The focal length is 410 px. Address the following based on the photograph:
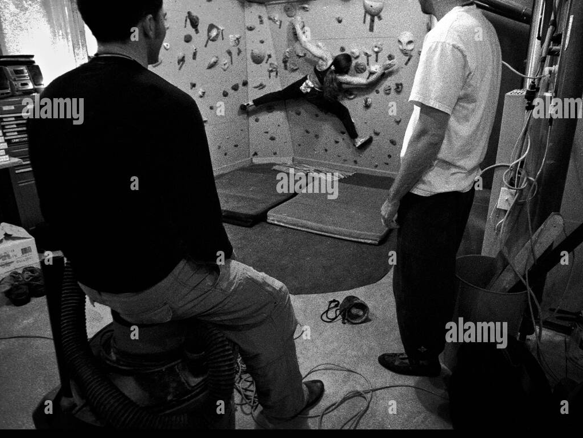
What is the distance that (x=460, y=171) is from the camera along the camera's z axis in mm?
1537

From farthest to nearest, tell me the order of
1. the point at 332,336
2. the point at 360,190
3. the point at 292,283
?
the point at 360,190, the point at 292,283, the point at 332,336

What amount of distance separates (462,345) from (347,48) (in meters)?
3.98

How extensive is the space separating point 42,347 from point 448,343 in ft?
6.94

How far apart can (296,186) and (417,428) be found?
3.14m

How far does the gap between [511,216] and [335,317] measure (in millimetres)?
1099

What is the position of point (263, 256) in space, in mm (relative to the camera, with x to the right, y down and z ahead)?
(-206, 284, 3123)

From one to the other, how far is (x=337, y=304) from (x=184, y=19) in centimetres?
356

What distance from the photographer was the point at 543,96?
5.64 ft

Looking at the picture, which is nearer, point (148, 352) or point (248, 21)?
point (148, 352)

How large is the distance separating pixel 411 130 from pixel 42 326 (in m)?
2.29

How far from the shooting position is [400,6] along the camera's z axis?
4.26 metres

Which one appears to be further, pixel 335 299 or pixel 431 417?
pixel 335 299

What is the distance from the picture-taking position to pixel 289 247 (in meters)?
3.24

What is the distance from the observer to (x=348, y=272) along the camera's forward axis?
2.84 metres

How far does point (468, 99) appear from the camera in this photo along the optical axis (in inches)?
57.5

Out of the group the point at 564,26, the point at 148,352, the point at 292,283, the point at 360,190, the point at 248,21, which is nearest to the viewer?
the point at 148,352

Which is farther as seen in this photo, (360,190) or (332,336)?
(360,190)

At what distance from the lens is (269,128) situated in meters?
5.57

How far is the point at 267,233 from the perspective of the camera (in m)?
3.50

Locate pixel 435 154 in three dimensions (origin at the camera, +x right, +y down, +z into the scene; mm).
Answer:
(543, -244, 1503)

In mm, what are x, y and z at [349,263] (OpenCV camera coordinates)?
(431, 326, 2957)

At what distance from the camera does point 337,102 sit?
4.97 meters
